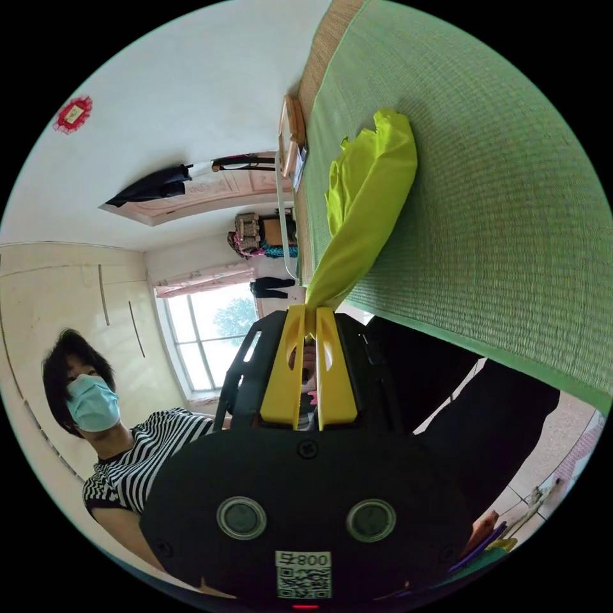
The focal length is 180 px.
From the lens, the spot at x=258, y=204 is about 170.0 centimeters away.
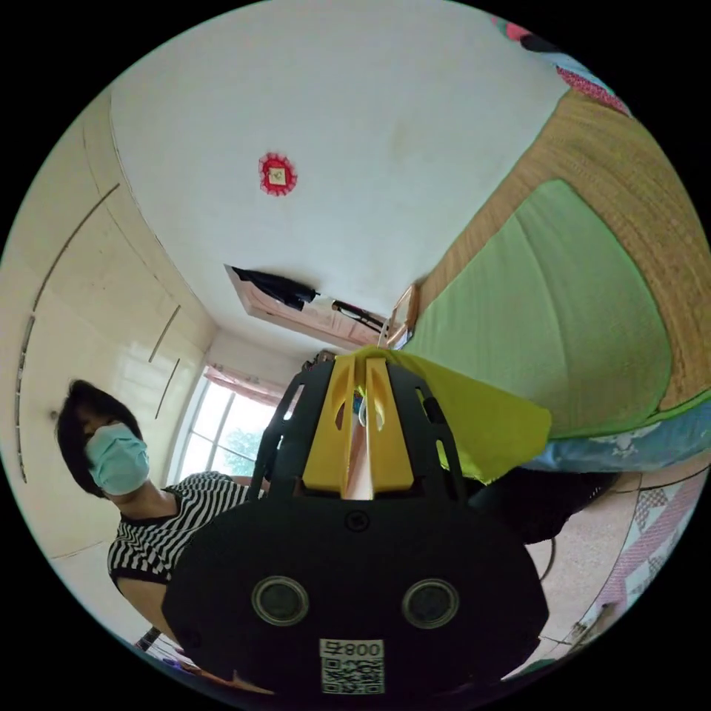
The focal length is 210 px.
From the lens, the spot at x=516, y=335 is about 39.5 centimeters away.
